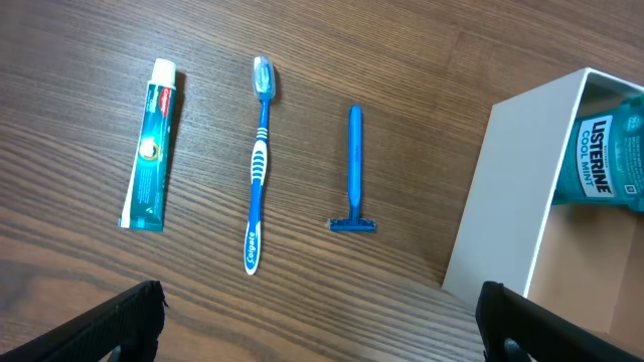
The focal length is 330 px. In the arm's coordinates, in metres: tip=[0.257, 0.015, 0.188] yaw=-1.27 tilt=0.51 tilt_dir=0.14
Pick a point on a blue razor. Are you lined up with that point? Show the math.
Blue razor: at (354, 224)
Going straight down, the gripper lands at: (300, 230)
Gap right in the picture ≈ 0.049 m
Gap up in the picture ≈ 0.005 m
Picture right, in the arm's axes = (cos(yaw), sin(yaw)) = (cos(-1.27), sin(-1.27)) = (0.296, -0.955)
Picture up, in the arm's axes = (-sin(yaw), cos(yaw)) = (0.955, 0.296)
Move = gap right × picture right + gap up × picture up = 0.049 × (0.296, -0.955) + 0.005 × (0.955, 0.296) = (0.019, -0.045) m
Target = tip + move = (0.257, 0.015) + (0.019, -0.045) = (0.276, -0.030) m
Length of the move = √(0.019² + (-0.045)²) = 0.049 m
Lined up (within 0.02 m)? 0.049 ≥ 0.02, so no
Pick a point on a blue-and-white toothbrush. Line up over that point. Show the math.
Blue-and-white toothbrush: at (263, 65)
Going straight down, the gripper lands at: (300, 230)
Gap right in the picture ≈ -0.035 m
Gap up in the picture ≈ 0.142 m
Picture right, in the arm's axes = (cos(yaw), sin(yaw)) = (cos(-1.27), sin(-1.27)) = (0.296, -0.955)
Picture up, in the arm's axes = (-sin(yaw), cos(yaw)) = (0.955, 0.296)
Move = gap right × picture right + gap up × picture up = -0.035 × (0.296, -0.955) + 0.142 × (0.955, 0.296) = (0.125, 0.075) m
Target = tip + move = (0.257, 0.015) + (0.125, 0.075) = (0.382, 0.090) m
Length of the move = √(0.125² + 0.075²) = 0.146 m
Lined up before moving (within 0.02 m)? 0.146 ≥ 0.02, so no
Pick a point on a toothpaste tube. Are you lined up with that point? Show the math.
Toothpaste tube: at (142, 216)
Going straight down, the gripper lands at: (300, 230)
Gap right in the picture ≈ -0.134 m
Gap up in the picture ≈ 0.011 m
Picture right, in the arm's axes = (cos(yaw), sin(yaw)) = (cos(-1.27), sin(-1.27)) = (0.296, -0.955)
Picture up, in the arm's axes = (-sin(yaw), cos(yaw)) = (0.955, 0.296)
Move = gap right × picture right + gap up × picture up = -0.134 × (0.296, -0.955) + 0.011 × (0.955, 0.296) = (-0.029, 0.131) m
Target = tip + move = (0.257, 0.015) + (-0.029, 0.131) = (0.228, 0.146) m
Length of the move = √((-0.029)² + 0.131²) = 0.134 m
Lined up (within 0.02 m)? 0.134 ≥ 0.02, so no
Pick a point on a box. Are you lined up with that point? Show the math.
Box: at (561, 251)
Going straight down, the gripper lands at: (300, 230)
Gap right in the picture ≈ 0.259 m
Gap up in the picture ≈ -0.022 m
Picture right, in the arm's axes = (cos(yaw), sin(yaw)) = (cos(-1.27), sin(-1.27)) = (0.296, -0.955)
Picture up, in the arm's axes = (-sin(yaw), cos(yaw)) = (0.955, 0.296)
Move = gap right × picture right + gap up × picture up = 0.259 × (0.296, -0.955) + (-0.022) × (0.955, 0.296) = (0.056, -0.254) m
Target = tip + move = (0.257, 0.015) + (0.056, -0.254) = (0.313, -0.239) m
Length of the move = √(0.056² + (-0.254)²) = 0.260 m
Lined up (within 0.02 m)? 0.260 ≥ 0.02, so no
